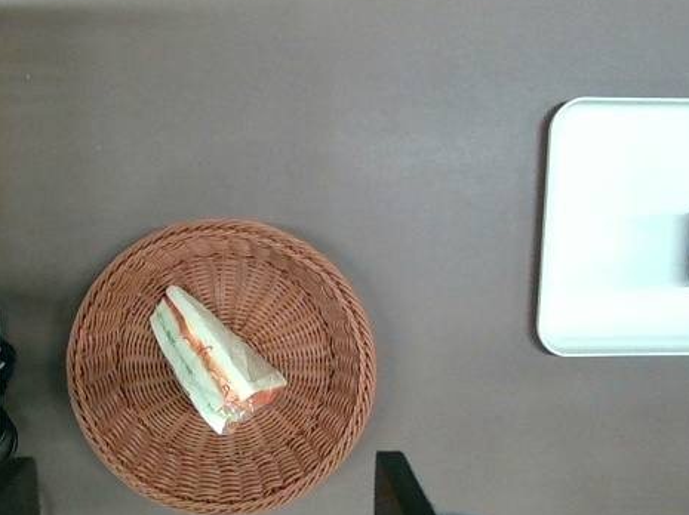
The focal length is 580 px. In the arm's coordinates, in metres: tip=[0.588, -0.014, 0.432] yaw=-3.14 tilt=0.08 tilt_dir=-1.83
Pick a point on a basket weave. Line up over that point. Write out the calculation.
Basket weave: pixel (270, 287)
Spot straight below the gripper: (263, 283)
Error right in the picture: about 0.007 m
Error up in the picture: about -0.005 m
Picture right, in the arm's axes = (cos(yaw), sin(yaw)) = (cos(-3.14), sin(-3.14)) = (-1.000, -0.002)
Picture up, in the arm's axes = (-sin(yaw), cos(yaw)) = (0.002, -1.000)
Move = error right * picture right + error up * picture up = 0.007 * (-1.000, -0.002) + (-0.005) * (0.002, -1.000) = (-0.007, 0.005) m
Target = tip + move = (0.588, -0.014) + (-0.007, 0.005) = (0.581, -0.009) m
Length of the move = sqrt((-0.007)^2 + 0.005^2) = 0.009 m
Lined up before the move (within 0.02 m)? 0.009 < 0.02, so yes
